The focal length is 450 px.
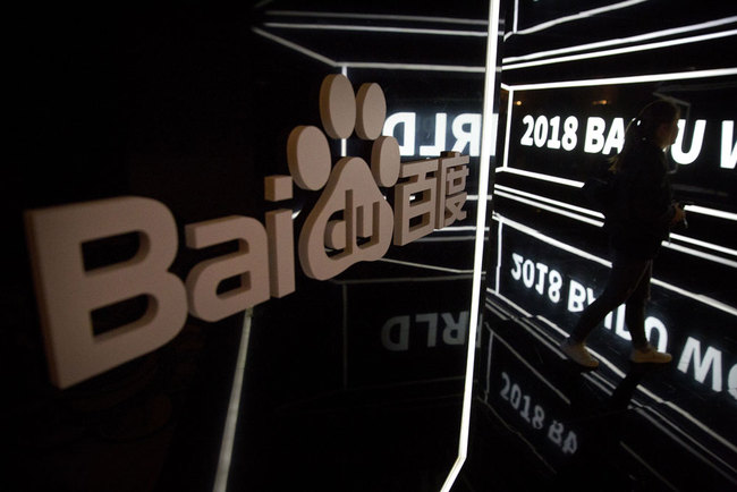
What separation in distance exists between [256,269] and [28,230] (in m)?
0.48

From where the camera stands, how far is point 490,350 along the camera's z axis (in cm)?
319

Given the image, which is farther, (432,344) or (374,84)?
(432,344)

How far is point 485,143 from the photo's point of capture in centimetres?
171

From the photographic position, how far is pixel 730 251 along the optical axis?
374 centimetres

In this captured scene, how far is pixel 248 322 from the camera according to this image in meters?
1.40

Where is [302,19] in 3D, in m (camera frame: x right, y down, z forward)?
(-0.18, -0.61, 1.21)

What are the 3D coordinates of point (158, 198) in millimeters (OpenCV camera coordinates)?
(-431, -96, 920)

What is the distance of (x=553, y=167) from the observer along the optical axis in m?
5.75

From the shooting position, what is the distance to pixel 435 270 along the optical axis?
2.65 metres

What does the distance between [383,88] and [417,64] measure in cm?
35

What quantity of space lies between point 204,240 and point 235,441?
1.15 metres

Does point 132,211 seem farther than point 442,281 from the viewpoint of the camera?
No

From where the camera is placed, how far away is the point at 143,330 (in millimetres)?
849

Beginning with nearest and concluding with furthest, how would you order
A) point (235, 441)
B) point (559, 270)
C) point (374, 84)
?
point (374, 84)
point (235, 441)
point (559, 270)

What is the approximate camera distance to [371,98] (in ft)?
4.48

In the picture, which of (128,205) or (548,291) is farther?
(548,291)

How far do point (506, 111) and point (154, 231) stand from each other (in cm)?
642

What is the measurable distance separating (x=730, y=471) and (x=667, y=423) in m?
0.33

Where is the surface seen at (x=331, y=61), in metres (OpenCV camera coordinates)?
(-0.11, -0.54, 1.32)

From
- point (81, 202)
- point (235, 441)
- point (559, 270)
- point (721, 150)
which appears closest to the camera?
point (81, 202)

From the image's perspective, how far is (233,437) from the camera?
1732 mm

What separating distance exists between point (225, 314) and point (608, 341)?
308 centimetres
